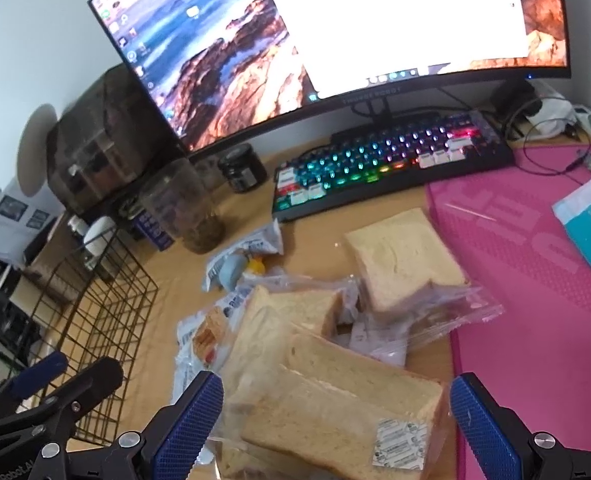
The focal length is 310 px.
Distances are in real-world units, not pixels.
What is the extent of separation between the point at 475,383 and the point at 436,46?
0.354 meters

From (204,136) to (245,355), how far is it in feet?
1.056

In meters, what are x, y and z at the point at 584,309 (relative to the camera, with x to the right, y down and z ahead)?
(0.226, 0.046, 0.164)

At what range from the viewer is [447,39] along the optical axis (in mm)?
275

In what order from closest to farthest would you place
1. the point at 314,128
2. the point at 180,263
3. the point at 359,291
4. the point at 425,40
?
the point at 359,291 → the point at 425,40 → the point at 180,263 → the point at 314,128

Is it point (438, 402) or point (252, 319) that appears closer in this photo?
point (438, 402)

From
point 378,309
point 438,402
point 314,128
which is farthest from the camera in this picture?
point 314,128

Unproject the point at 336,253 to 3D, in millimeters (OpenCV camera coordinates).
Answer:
(43, 14, 330)

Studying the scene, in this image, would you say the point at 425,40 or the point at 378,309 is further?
the point at 425,40

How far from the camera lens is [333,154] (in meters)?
0.421

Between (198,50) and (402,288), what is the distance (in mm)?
361

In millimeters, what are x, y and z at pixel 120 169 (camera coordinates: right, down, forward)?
(-310, -133, 483)

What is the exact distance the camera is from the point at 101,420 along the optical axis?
306mm

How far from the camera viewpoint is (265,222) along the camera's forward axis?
1.410 feet

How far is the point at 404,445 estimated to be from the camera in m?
0.142

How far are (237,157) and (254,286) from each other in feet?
0.868

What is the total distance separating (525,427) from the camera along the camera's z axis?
59 millimetres

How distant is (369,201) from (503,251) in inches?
6.72

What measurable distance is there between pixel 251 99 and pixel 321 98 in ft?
0.292

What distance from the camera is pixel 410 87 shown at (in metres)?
0.331

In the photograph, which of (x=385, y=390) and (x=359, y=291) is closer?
(x=385, y=390)

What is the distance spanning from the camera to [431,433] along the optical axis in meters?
0.148

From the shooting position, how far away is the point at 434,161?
33.2cm
